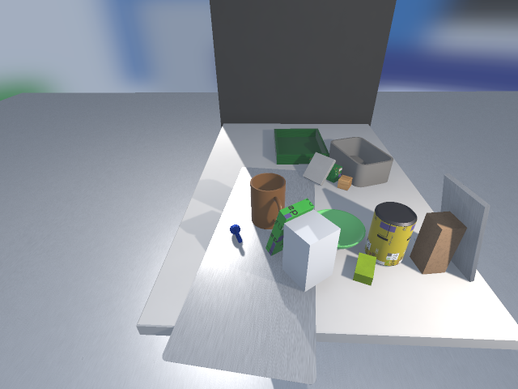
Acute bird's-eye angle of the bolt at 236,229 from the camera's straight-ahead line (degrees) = 19
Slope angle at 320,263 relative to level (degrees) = 90
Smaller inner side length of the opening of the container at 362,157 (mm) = 103
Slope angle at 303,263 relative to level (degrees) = 90
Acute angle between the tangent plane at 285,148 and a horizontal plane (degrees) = 0
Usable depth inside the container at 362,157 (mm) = 64
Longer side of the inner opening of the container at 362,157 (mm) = 170
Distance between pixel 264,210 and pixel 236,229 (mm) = 76
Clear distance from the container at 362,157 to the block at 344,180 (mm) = 8
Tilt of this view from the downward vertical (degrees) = 56
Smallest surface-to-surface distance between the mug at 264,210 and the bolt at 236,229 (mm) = 39
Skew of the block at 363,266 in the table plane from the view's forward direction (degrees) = 25
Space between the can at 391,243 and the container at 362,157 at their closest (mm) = 222
